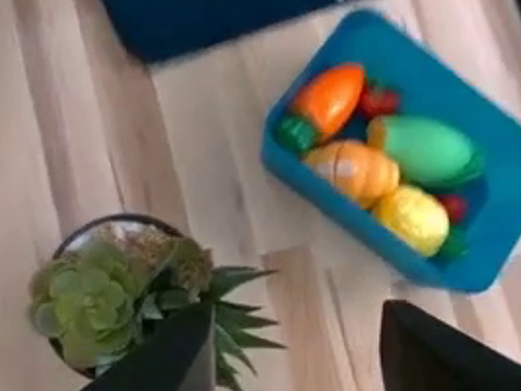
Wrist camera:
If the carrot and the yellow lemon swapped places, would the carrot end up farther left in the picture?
no

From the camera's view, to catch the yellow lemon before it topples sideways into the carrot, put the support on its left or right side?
left

